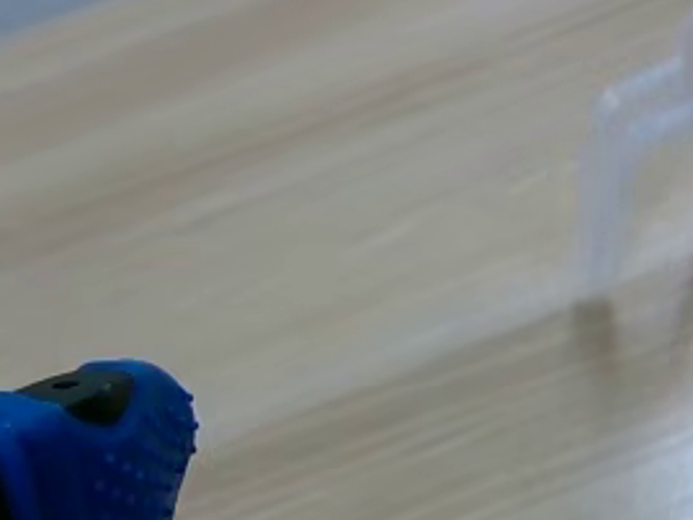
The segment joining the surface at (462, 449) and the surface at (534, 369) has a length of 4.3 centimetres.
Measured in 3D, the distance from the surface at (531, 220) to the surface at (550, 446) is 12.1 centimetres.
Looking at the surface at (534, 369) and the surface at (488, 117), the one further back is the surface at (488, 117).
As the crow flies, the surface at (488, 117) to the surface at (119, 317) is 19.4 centimetres.
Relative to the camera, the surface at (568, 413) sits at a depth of 35.4 centimetres.
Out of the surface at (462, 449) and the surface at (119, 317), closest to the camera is the surface at (462, 449).
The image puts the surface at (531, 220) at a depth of 43.4 centimetres.
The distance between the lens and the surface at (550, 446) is 34.7 centimetres.
